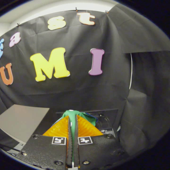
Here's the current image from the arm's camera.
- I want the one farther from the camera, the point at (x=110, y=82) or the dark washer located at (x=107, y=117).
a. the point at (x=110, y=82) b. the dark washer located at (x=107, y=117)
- a. the point at (x=110, y=82)
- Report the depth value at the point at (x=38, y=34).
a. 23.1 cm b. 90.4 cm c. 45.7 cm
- c. 45.7 cm
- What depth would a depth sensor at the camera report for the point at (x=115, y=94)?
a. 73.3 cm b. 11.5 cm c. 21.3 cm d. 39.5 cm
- a. 73.3 cm
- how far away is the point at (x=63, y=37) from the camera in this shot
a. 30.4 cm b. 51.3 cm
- b. 51.3 cm
